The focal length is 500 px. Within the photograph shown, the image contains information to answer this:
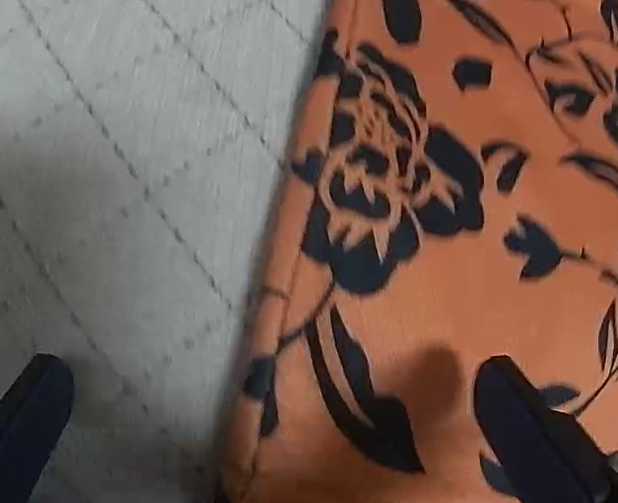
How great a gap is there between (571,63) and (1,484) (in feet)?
0.736

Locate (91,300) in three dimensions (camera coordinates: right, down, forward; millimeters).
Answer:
(-52, 12, 111)

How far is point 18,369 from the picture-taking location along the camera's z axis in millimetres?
102

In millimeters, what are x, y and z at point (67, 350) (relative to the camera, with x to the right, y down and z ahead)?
(-56, 24, 106)

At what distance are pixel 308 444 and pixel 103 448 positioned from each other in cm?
4.8

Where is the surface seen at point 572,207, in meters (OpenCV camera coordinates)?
(0.088, -0.013, 0.149)

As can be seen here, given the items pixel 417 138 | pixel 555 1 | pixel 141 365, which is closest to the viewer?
pixel 141 365

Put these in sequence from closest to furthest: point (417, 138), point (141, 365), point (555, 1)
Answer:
1. point (141, 365)
2. point (417, 138)
3. point (555, 1)

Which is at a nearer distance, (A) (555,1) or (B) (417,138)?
(B) (417,138)

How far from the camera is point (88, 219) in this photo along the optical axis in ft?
0.381

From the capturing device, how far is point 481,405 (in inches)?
4.38

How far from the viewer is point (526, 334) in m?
0.132

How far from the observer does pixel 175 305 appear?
0.116m

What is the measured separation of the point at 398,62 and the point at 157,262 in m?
0.096

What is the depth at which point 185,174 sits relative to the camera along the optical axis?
0.413 ft

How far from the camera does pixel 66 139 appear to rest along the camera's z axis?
0.120 metres

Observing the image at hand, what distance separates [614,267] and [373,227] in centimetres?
8.9

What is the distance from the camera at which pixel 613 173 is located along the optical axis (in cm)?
16.0

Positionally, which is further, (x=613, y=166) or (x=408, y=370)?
(x=613, y=166)

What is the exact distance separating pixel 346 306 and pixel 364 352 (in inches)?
0.47

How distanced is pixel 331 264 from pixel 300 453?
0.047 meters

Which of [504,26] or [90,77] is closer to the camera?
[90,77]

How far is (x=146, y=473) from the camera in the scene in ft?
0.340
